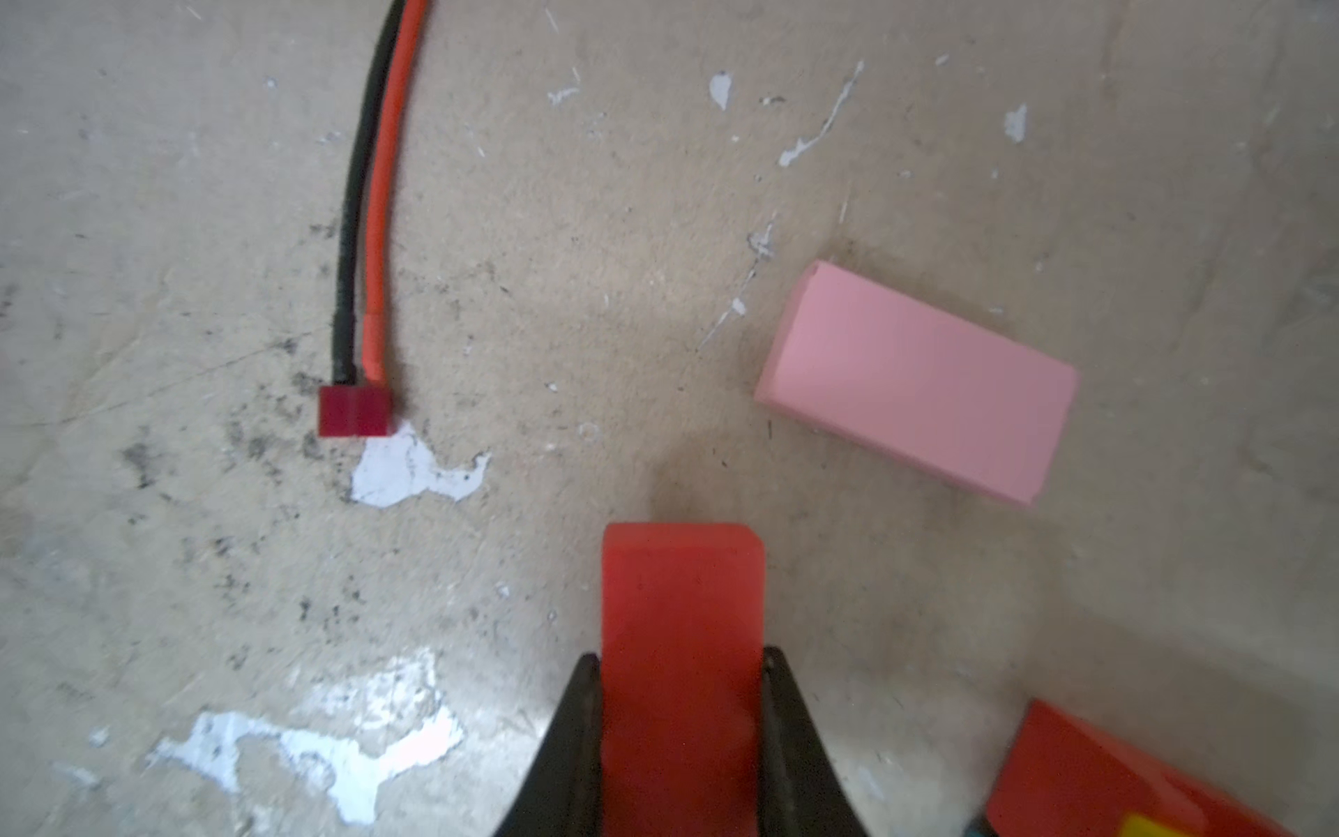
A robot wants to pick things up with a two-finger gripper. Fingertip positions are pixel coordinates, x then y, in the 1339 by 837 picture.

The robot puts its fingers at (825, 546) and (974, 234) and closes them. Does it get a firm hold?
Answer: Yes

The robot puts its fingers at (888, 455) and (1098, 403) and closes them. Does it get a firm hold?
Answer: No

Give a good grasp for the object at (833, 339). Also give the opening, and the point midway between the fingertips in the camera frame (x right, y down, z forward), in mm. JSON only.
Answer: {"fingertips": [[856, 502], [937, 275]], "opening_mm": 52, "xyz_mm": [53, -6, 108]}

